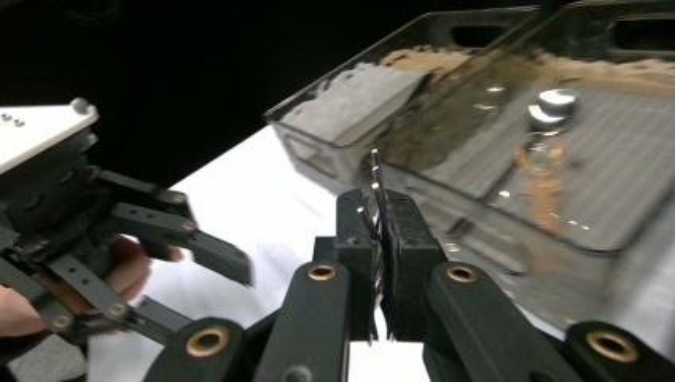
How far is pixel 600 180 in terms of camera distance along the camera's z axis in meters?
0.248

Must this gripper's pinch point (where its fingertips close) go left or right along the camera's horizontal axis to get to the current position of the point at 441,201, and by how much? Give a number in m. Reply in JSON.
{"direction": "right", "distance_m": 0.051}

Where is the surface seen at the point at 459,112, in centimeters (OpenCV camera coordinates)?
(10.0, -6.5, 28.4)

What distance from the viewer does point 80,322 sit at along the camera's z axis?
0.165m

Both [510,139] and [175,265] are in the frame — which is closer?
[510,139]

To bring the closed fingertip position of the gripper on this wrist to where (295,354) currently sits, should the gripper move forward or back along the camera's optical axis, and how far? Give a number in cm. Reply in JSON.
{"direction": "back", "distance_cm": 6.5}

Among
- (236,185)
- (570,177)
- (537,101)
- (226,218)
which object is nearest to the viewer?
(570,177)

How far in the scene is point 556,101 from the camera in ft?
0.959

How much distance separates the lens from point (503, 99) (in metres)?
0.311

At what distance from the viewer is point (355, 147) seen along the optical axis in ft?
0.860

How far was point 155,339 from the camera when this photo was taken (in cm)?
16.8

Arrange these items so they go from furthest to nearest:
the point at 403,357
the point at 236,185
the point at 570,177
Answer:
the point at 236,185, the point at 570,177, the point at 403,357

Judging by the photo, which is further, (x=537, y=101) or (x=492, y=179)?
(x=537, y=101)

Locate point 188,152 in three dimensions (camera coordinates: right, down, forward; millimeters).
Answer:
(-314, -82, 730)

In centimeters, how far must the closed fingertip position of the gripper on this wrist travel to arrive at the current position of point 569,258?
9.7

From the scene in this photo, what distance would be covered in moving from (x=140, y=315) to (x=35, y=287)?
0.175ft

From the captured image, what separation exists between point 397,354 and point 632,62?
1.065ft

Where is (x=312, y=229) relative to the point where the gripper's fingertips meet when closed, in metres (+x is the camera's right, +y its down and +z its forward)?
(-0.032, 0.030, 0.212)

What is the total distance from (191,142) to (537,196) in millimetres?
664

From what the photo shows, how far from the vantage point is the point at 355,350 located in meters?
0.221

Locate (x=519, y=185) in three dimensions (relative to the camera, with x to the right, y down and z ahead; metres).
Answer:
(0.144, -0.004, 0.272)

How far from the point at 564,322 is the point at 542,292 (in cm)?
2.0

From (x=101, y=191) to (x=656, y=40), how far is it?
0.437 m

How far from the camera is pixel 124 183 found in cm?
21.2

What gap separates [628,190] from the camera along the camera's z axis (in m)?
0.235

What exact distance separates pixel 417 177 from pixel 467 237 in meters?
0.080
